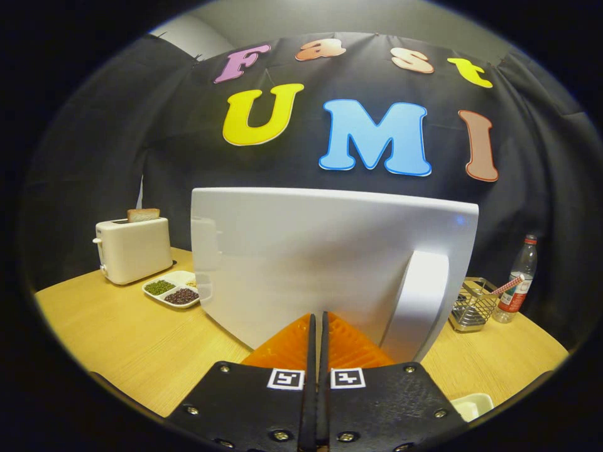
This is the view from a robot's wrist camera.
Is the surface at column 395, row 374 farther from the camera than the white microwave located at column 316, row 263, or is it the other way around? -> white microwave located at column 316, row 263
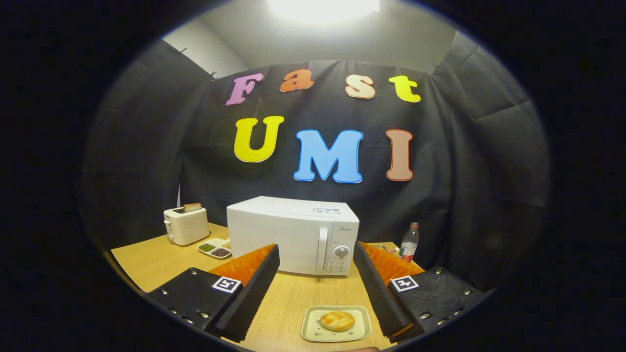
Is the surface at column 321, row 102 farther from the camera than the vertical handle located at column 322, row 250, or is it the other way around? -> surface at column 321, row 102
